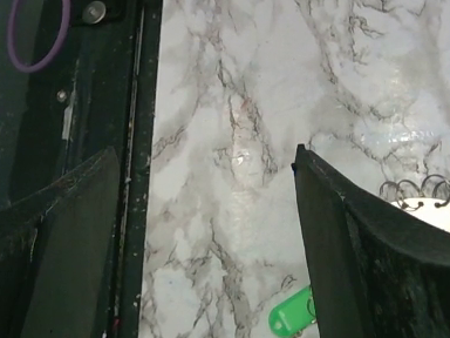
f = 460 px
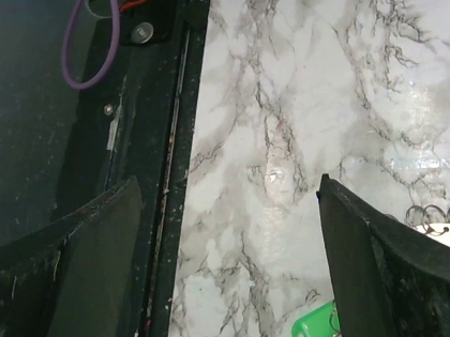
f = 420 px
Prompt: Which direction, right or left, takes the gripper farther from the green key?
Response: left

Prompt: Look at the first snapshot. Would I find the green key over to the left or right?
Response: right

